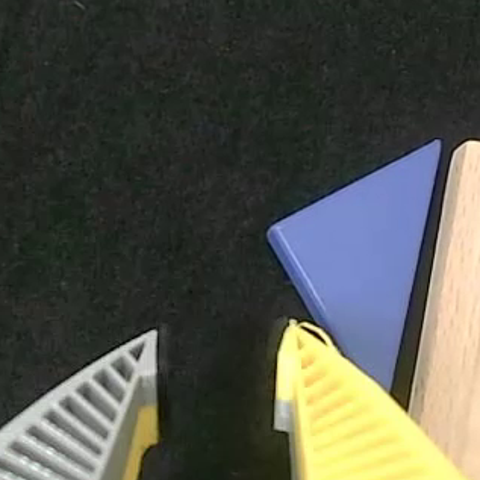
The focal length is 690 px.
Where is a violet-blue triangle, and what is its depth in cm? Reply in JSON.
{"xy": [367, 256], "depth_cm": 15.5}
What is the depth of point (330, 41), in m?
0.174
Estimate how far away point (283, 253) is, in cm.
15.5
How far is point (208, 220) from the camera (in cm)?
16.0
